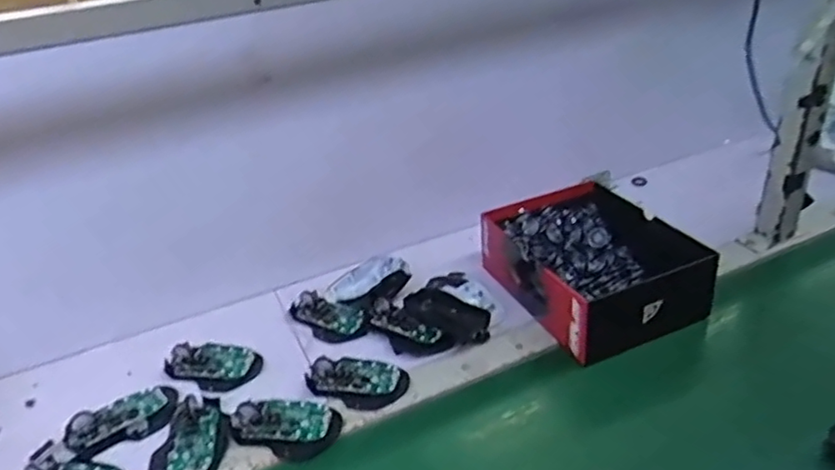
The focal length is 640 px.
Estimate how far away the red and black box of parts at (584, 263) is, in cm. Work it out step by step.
Endpoints: (481, 260), (719, 260)
True span ≈ 30.3 cm
Span in the image = 719 - 481 = 238 px
Distance = focal length · true span / span in the image = 640 · 30.3 / 238 = 81.5 cm
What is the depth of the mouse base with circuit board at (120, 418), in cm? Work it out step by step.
Endpoints: (62, 440), (178, 396)
True span ≈ 13.5 cm
Span in the image = √((178 - 62)² + (440 - 396)²) = 124 px
Distance = focal length · true span / span in the image = 640 · 13.5 / 124 = 69.7 cm
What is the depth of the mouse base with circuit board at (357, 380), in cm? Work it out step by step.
Endpoints: (304, 377), (408, 389)
True span ≈ 11.7 cm
Span in the image = √((408 - 304)² + (389 - 377)²) = 105 px
Distance = focal length · true span / span in the image = 640 · 11.7 / 105 = 71.3 cm
